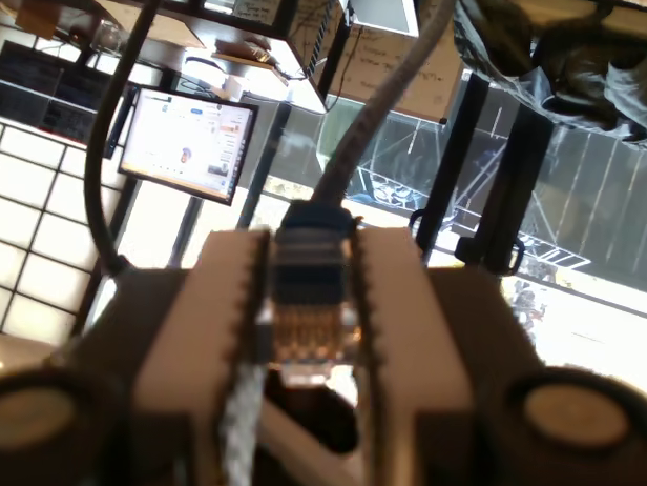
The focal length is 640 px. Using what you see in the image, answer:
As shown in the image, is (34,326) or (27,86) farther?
(34,326)

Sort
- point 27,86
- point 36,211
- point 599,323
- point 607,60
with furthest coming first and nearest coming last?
point 599,323, point 36,211, point 27,86, point 607,60

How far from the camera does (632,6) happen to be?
1.744 meters

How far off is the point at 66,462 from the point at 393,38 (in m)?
2.461

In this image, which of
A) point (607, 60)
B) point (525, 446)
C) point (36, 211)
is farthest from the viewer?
point (36, 211)

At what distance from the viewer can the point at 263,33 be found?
1.685m

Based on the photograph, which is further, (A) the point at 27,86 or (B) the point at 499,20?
(A) the point at 27,86

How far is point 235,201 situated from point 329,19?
929 millimetres

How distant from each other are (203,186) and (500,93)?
166.9cm

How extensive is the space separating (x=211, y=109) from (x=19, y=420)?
2167 millimetres

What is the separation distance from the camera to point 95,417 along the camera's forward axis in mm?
64

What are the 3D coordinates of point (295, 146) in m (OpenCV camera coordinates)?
(-0.128, -0.440, 2.926)

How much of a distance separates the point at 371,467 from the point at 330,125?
2899 millimetres

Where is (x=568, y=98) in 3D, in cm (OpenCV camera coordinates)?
(71.5, -42.1, 188.8)

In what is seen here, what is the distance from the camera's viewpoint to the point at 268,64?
74.58 inches

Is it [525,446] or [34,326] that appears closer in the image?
[525,446]

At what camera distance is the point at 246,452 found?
0.244 ft

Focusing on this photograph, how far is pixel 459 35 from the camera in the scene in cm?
201.2

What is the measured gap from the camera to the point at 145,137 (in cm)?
224.9

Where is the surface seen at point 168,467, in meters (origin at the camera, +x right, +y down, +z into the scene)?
(-0.017, 0.025, 0.070)

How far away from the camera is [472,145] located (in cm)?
316.0

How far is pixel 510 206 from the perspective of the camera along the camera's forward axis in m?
2.335

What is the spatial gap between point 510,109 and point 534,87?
1.282m
